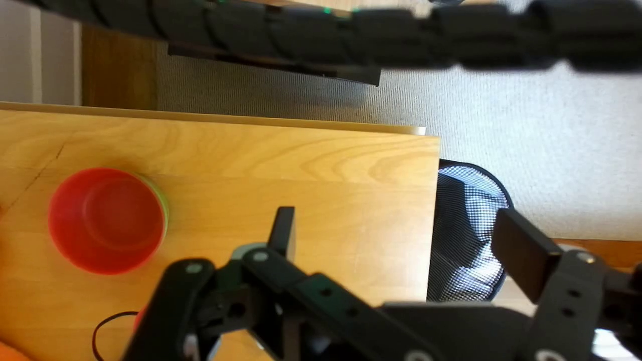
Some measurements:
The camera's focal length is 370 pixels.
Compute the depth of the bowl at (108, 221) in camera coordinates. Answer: The bowl at (108, 221) sits about 44.3 cm away.
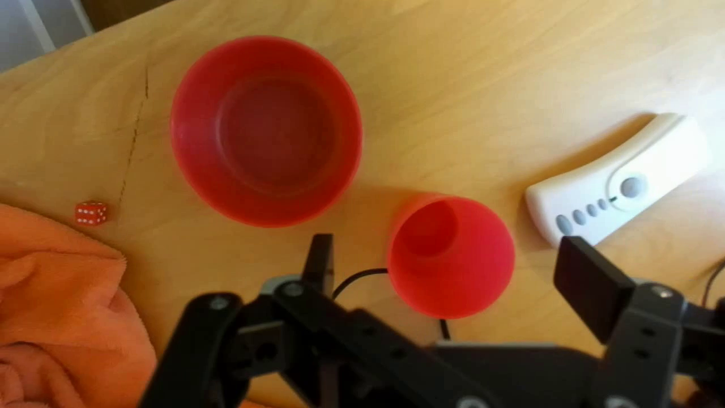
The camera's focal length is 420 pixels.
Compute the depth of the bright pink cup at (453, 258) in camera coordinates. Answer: The bright pink cup at (453, 258) sits about 32.3 cm away.
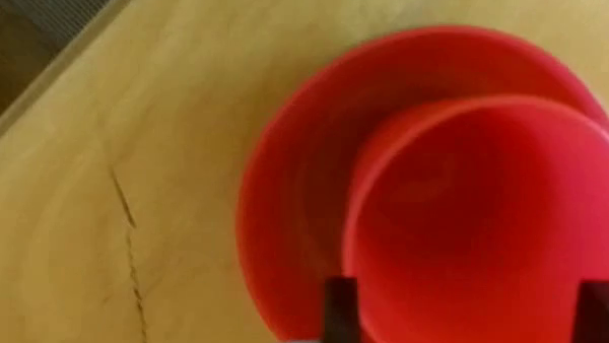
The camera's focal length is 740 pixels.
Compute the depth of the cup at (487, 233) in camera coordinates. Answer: The cup at (487, 233) sits about 26.1 cm away.
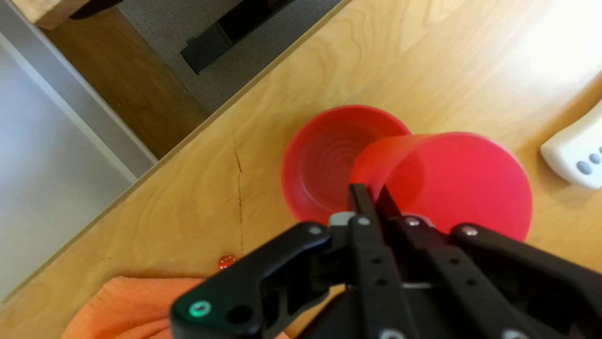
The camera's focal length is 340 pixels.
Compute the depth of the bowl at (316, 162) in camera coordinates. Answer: The bowl at (316, 162) sits about 32.6 cm away.
